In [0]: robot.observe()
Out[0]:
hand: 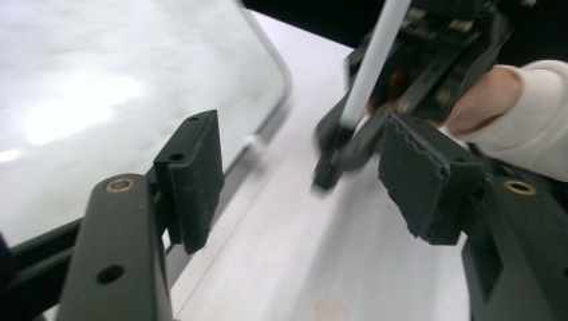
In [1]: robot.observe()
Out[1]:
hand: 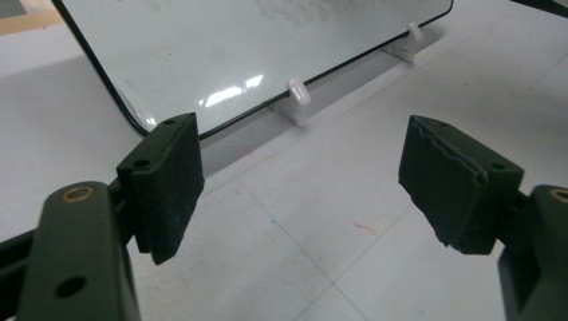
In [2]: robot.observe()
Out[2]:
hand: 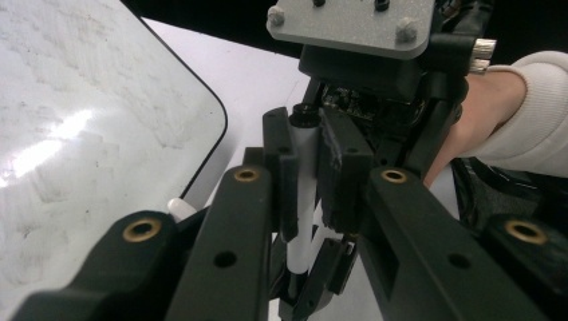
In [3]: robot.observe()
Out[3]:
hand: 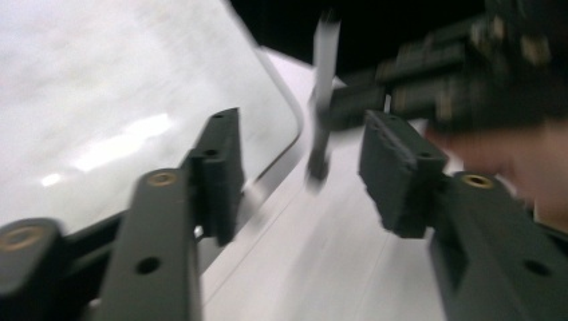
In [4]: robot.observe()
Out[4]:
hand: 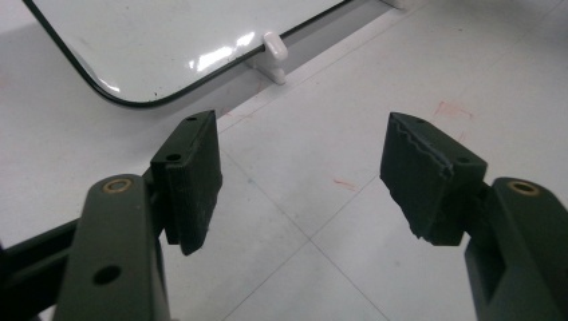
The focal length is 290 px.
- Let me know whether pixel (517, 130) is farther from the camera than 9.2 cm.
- yep
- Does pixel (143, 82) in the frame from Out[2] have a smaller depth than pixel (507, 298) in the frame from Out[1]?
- nope
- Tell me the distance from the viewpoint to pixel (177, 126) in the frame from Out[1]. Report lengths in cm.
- 9.6 cm
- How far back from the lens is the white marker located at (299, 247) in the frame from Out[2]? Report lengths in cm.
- 12.2 cm
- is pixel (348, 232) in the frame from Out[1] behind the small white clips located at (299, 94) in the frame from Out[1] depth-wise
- nope
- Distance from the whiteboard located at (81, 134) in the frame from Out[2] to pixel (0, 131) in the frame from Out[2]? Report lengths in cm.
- 3.6 cm
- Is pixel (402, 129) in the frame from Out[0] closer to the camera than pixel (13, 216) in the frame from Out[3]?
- yep
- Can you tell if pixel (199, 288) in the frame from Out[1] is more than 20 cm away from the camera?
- nope
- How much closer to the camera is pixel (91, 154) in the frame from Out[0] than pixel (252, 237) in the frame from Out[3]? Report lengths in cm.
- 7.0 cm
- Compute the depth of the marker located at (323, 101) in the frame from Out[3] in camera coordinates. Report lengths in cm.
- 17.1 cm
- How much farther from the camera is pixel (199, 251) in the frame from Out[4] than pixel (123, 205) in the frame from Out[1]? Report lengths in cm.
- 7.9 cm
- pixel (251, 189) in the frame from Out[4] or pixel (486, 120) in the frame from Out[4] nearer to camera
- pixel (251, 189) in the frame from Out[4]
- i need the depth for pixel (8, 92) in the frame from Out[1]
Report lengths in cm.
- 24.6 cm
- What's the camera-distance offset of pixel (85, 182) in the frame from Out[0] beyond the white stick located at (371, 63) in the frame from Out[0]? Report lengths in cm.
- 2.5 cm
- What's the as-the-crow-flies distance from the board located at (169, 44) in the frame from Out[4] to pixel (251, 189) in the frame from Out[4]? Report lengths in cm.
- 10.1 cm
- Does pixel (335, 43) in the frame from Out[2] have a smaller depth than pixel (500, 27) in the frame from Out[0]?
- yep
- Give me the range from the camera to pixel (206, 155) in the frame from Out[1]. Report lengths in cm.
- 21.3 cm
